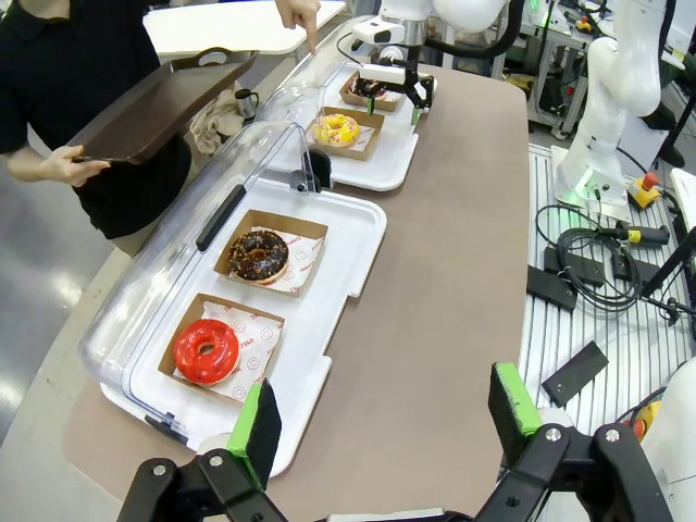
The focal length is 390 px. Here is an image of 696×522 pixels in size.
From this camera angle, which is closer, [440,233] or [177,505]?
[177,505]

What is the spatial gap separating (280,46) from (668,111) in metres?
1.933

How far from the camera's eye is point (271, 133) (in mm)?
515

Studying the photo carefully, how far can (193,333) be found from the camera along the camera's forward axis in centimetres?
50.9

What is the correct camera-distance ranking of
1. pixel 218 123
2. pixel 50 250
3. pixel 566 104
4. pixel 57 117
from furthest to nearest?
pixel 566 104 → pixel 50 250 → pixel 218 123 → pixel 57 117

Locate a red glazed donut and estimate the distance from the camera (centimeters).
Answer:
(208, 350), 50.9 centimeters

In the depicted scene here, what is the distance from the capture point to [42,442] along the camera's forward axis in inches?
47.75

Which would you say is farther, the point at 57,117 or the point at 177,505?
the point at 57,117

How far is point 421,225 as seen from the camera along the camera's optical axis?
660 millimetres

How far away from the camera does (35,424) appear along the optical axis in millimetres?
1252

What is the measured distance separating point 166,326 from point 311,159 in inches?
14.32

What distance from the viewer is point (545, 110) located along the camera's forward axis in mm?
2211

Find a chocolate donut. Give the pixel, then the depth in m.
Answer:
(258, 253), 0.596 m

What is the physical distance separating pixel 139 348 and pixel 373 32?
0.565 metres

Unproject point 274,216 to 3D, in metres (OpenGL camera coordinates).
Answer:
(-0.118, 0.081, -0.636)

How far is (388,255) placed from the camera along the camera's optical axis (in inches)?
24.63

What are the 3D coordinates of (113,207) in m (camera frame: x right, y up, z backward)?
(-0.527, 0.134, -0.779)

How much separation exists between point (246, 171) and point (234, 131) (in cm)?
126.6

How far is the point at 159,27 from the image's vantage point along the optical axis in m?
1.388
